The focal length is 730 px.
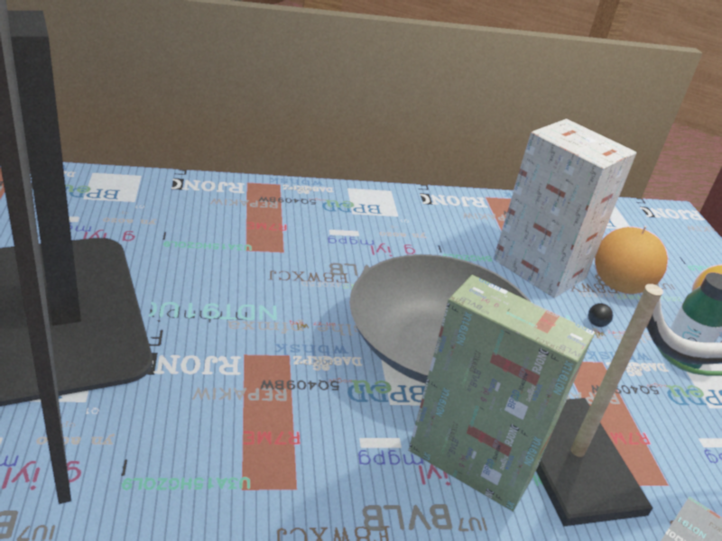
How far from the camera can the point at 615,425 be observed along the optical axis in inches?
27.01

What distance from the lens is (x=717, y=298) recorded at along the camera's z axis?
0.72 m

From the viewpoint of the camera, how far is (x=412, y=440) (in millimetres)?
617

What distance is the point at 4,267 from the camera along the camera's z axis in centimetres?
73.2

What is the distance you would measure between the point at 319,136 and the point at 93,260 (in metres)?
0.43

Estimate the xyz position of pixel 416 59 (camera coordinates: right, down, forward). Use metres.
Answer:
(0.078, -0.297, 1.034)

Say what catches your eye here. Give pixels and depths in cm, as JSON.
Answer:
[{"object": "box", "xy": [496, 389], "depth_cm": 54.2}, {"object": "ball", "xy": [600, 315], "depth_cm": 78.6}]

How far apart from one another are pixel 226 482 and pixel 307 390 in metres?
0.12

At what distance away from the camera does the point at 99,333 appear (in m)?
0.68

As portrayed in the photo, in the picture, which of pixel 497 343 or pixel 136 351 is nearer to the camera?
pixel 497 343

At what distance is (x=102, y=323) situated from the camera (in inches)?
27.05

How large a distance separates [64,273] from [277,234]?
27.3cm

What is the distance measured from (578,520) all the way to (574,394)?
15.4cm

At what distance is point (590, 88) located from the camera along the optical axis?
3.584 feet

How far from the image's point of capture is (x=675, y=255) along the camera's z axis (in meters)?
0.95

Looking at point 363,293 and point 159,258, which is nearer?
point 363,293

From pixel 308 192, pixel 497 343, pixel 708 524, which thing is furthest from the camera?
pixel 308 192

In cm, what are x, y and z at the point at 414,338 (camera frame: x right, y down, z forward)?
(5.4, 6.9, 74.0)
